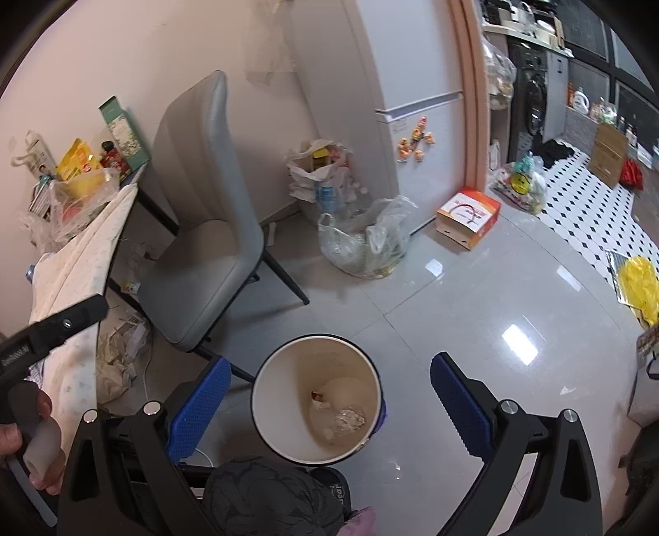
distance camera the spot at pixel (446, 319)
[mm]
~830 millimeters

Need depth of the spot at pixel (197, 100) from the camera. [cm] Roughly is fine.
~48 centimeters

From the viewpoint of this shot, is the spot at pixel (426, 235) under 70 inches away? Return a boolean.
true

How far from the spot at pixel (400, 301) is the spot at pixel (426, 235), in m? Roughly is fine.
~0.36 meters

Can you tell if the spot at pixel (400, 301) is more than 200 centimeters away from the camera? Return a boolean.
false

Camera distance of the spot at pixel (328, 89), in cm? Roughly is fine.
~75 centimeters

